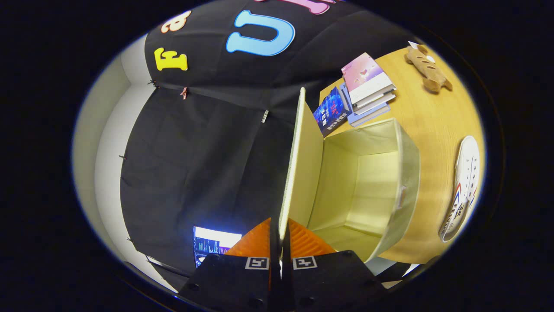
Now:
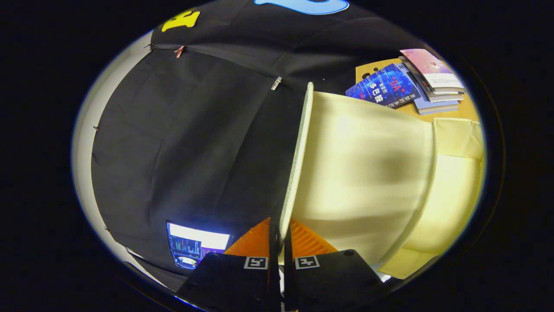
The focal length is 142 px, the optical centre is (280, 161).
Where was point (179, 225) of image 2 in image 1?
[203, 228]
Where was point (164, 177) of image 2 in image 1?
[190, 194]
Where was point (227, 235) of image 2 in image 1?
[240, 235]
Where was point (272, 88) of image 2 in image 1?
[262, 121]
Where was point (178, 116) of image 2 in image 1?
[196, 149]
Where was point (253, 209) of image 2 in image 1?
[260, 214]
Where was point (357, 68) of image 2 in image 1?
[321, 92]
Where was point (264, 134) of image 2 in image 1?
[261, 157]
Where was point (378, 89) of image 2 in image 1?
[325, 114]
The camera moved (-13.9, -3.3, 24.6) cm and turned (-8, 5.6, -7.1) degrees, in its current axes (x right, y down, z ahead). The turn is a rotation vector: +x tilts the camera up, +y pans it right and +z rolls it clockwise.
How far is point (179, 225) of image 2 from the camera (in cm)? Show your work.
In image 1: (203, 228)
Lens distortion: too large to triangulate
Depth ≈ 49.9 cm
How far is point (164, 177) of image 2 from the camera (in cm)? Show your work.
In image 1: (190, 194)
Lens distortion: too large to triangulate
Depth ≈ 57.2 cm
